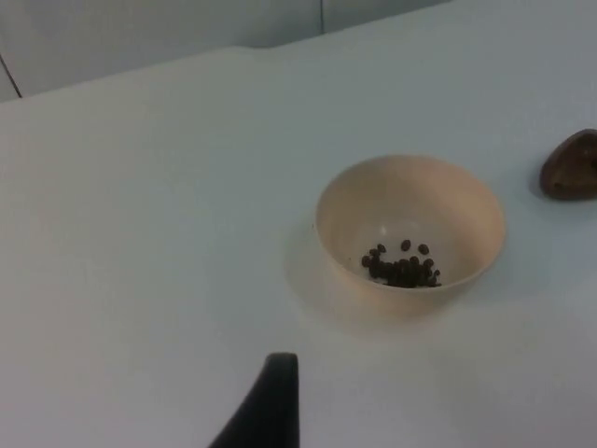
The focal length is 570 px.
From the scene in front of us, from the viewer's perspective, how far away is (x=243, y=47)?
2.487ft

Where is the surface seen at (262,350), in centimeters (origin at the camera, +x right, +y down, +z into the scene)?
(-3.1, 9.2, 45.3)

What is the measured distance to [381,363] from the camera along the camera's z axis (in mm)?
440

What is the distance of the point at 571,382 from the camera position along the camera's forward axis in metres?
0.42

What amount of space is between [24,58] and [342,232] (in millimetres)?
439

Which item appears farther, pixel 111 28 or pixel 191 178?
pixel 111 28

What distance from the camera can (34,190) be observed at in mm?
588

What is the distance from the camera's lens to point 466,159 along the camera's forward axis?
0.59 meters

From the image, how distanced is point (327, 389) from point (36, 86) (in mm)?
518

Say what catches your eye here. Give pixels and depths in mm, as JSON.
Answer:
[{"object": "brown cup", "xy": [570, 165], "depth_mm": 554}, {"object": "beans", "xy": [402, 268], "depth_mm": 493}]

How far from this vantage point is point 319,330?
1.515ft

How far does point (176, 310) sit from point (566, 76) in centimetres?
52.0

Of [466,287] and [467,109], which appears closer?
[466,287]

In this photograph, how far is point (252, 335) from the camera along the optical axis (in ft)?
1.51

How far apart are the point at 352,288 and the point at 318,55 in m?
0.39

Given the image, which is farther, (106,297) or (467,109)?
(467,109)

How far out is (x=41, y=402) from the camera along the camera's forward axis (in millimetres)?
432

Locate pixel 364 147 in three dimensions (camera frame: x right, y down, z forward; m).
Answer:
(0.066, -0.093, 0.609)
